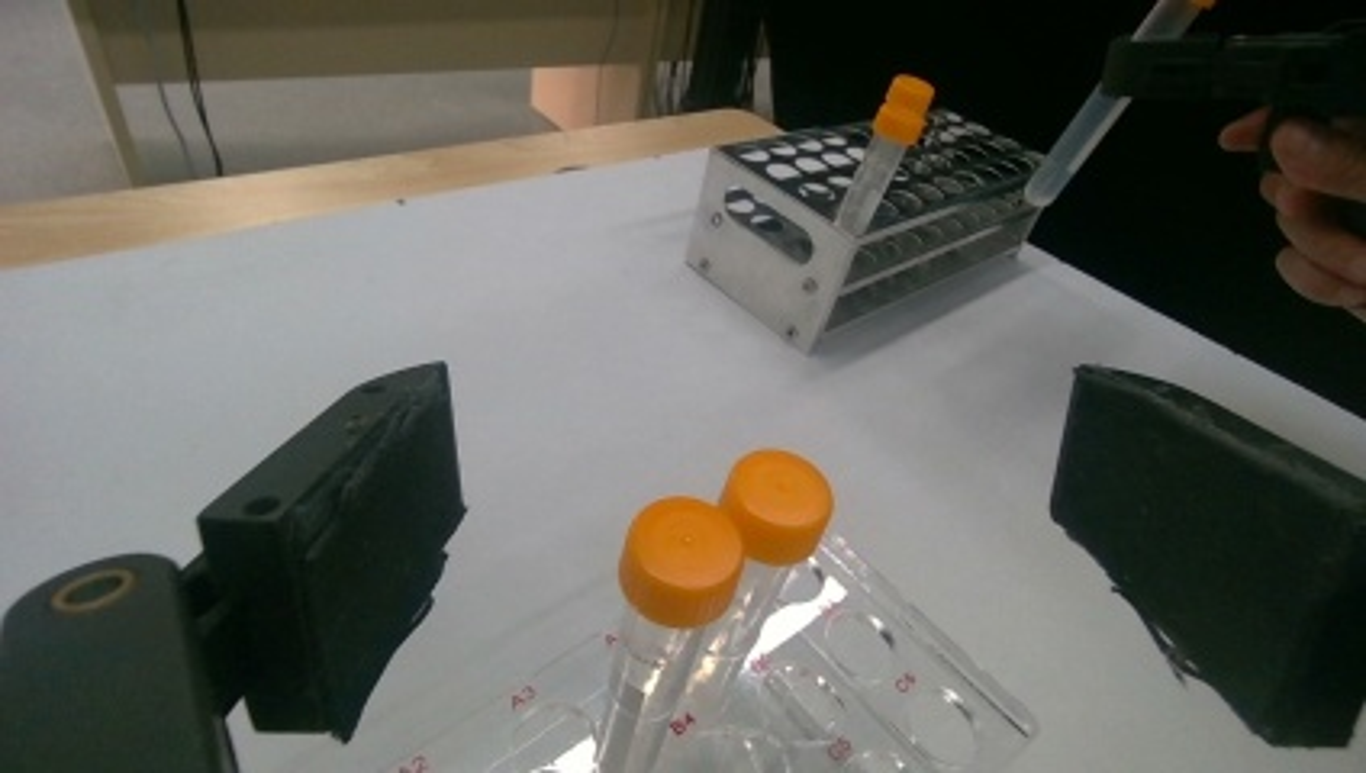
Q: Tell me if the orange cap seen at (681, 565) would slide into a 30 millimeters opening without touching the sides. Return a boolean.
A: True
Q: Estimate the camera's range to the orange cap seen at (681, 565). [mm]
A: The orange cap seen at (681, 565) appears at a camera distance of 116 millimeters.
